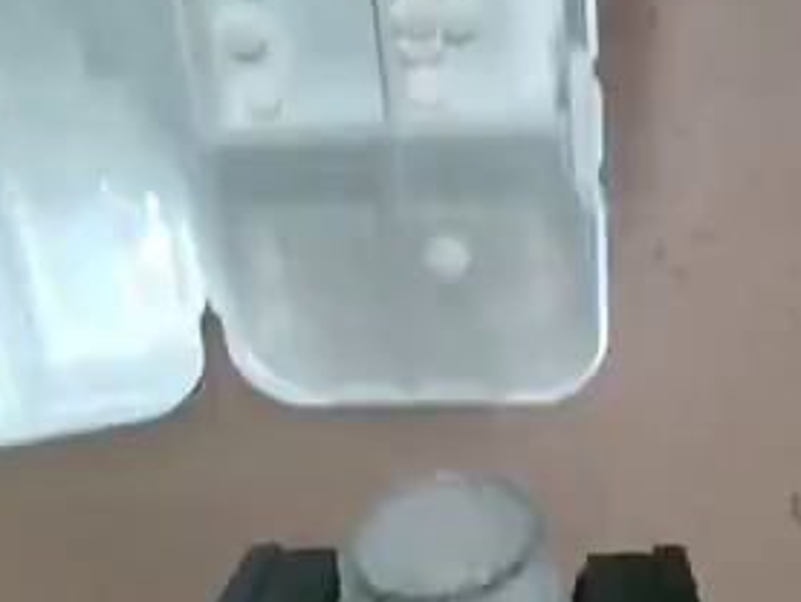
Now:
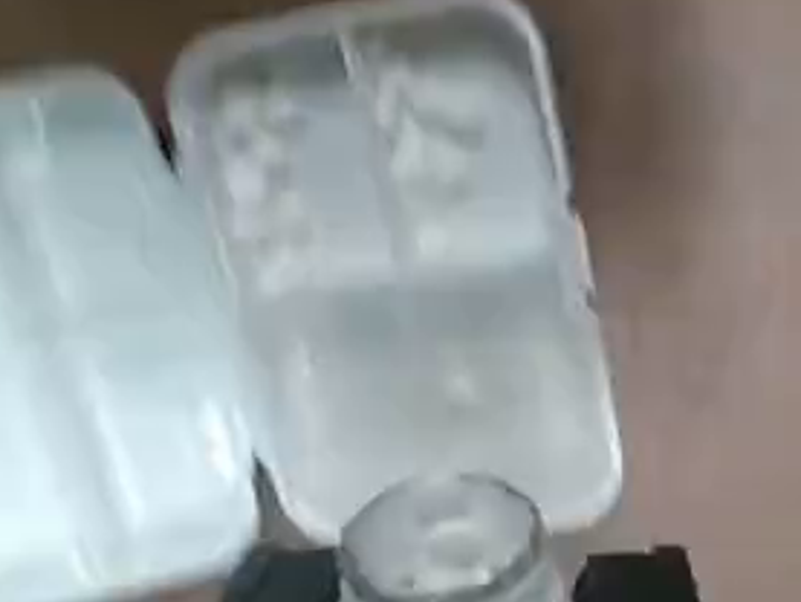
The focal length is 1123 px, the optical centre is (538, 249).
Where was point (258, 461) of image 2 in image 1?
[210, 310]
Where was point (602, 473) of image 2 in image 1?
[589, 359]
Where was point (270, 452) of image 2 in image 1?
[224, 303]
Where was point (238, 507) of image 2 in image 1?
[183, 358]
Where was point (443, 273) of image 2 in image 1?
[439, 128]
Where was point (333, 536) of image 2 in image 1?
[291, 399]
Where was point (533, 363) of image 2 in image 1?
[527, 235]
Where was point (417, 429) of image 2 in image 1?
[389, 292]
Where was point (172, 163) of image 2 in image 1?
out of view
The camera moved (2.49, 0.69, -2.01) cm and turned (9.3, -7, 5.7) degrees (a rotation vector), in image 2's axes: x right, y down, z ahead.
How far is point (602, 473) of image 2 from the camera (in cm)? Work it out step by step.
Same point in image 1: (589, 359)
Lens distortion: small
Without the rotation = (589, 359) rotated by (-9.3, 7, -5.7) degrees = (752, 538)
Shift in x = 752 − 602 = 150 px
Pixels from centre = 752 − 538 = 214 px
Depth = (focal length × move right − pixels from centre × move ahead) / shift = (1123 × 2.49 − 214 × (-2.01)) / 150 = (2796.27 − (-430.14)) / 150 = 3226.41 / 150 = 21.5 cm
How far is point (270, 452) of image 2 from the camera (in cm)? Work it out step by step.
Same point in image 1: (224, 303)
Lens distortion: small
Without the rotation = (224, 303) rotated by (-9.3, 7, -5.7) degrees = (378, 509)
Shift in x = 378 − 270 = 108 px
Pixels from centre = 378 − 538 = -160 px
Depth = (focal length × move right − pixels from centre × move ahead) / shift = (1123 × 2.49 − (-160) × (-2.01)) / 108 = (2796.27 − 321.6) / 108 = 2474.67 / 108 = 22.9 cm
